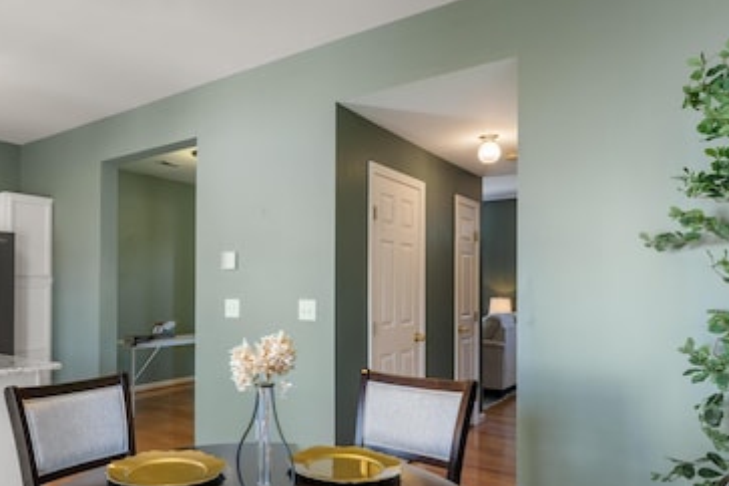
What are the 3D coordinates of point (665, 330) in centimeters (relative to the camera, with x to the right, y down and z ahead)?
(116, 36, 249)

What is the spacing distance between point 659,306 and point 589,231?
0.40 m

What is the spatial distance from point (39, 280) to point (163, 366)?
2.41 metres

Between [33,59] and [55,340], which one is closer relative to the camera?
[33,59]

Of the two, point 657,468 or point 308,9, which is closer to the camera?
point 657,468

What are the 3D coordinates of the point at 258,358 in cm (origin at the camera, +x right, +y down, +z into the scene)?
(-26, 28, 134)

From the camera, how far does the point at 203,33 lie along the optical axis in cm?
316

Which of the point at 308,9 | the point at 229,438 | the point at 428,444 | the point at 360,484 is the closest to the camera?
the point at 360,484

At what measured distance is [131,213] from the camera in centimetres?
641

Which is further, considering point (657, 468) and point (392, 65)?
point (392, 65)

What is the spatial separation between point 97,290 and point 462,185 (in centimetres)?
338

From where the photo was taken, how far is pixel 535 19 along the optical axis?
2893 millimetres

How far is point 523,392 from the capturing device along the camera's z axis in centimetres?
274

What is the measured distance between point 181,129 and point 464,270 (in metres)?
2.86

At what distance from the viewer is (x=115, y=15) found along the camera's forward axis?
2904mm

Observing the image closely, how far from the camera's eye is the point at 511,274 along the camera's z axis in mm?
9081

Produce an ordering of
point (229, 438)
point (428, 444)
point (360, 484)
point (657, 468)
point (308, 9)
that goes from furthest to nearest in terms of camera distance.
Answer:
1. point (229, 438)
2. point (308, 9)
3. point (657, 468)
4. point (428, 444)
5. point (360, 484)

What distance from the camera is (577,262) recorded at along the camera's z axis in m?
2.69

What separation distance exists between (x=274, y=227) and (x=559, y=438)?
193cm

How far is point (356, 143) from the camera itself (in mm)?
3616

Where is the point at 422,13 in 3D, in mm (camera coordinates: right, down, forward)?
(265, -1163, 3172)

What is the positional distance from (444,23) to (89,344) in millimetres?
3578

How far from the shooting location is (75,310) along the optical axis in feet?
15.0
